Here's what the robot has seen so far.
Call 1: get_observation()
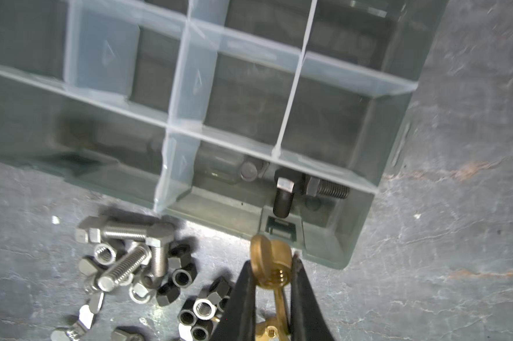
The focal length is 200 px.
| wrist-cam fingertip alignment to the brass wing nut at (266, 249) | Left by 0.1 cm and up by 1.0 cm |
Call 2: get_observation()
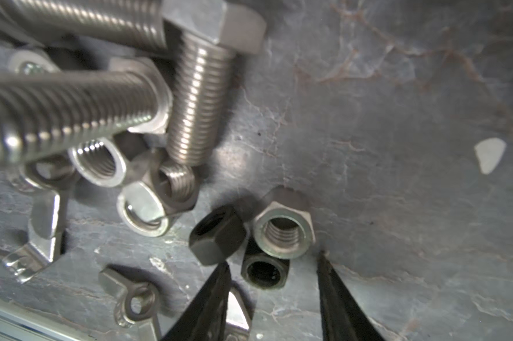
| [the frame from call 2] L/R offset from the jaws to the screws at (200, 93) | Left by 1.9 cm |
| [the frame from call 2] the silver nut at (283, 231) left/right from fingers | Right by 0.6 cm |
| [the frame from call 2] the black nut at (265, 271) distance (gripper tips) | 0.3 cm |
